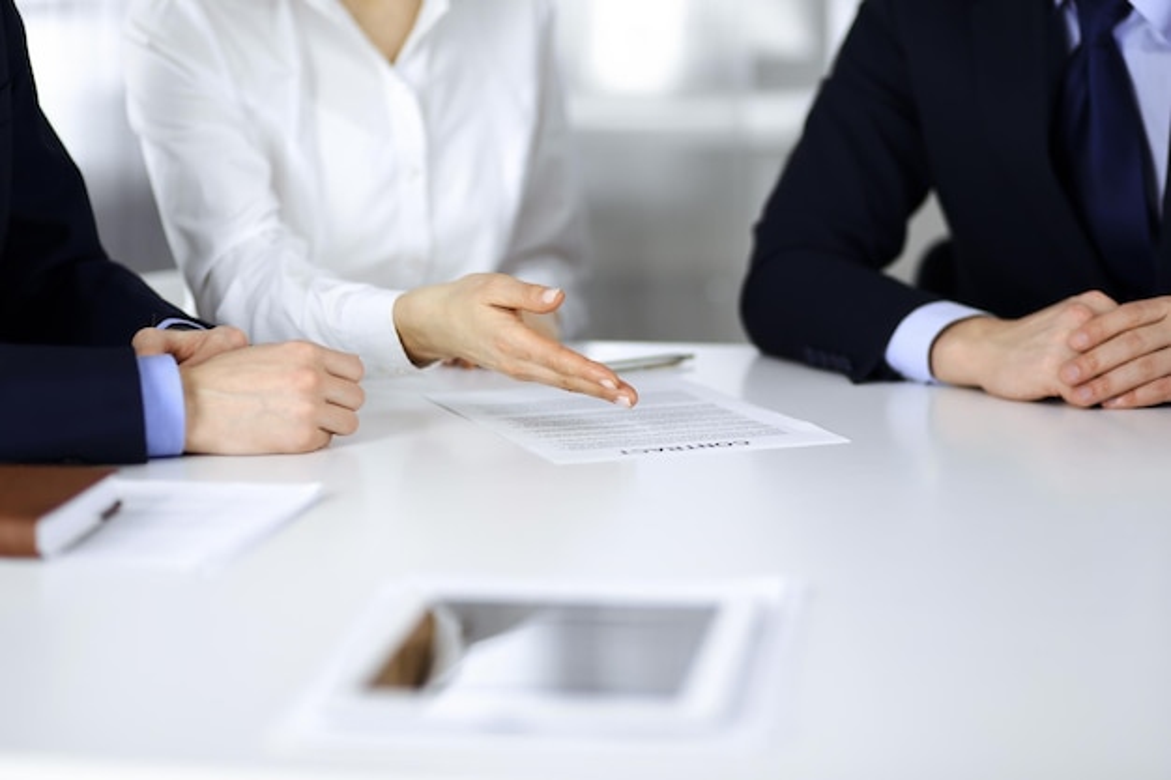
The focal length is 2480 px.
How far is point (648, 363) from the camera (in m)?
2.043
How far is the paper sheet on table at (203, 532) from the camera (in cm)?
145.9
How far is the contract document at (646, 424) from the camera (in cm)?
175.4
